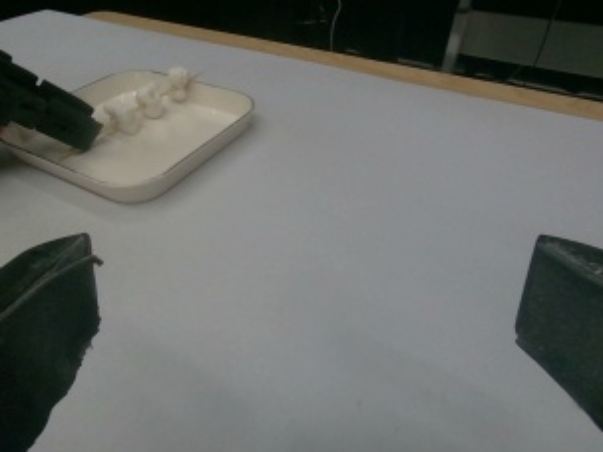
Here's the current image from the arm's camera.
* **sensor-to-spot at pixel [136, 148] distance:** 31.0 centimeters
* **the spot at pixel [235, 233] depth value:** 24.6 centimeters
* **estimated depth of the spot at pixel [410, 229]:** 25.5 centimeters
